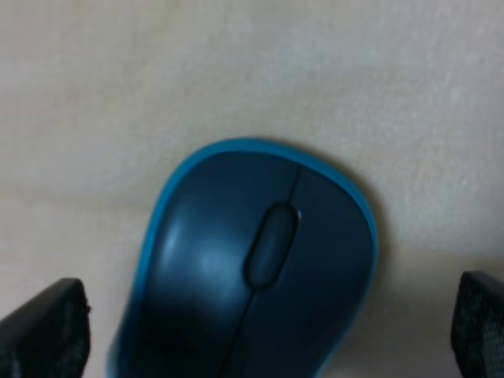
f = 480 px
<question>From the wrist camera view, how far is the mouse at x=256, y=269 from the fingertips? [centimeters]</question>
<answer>1.2 centimeters</answer>
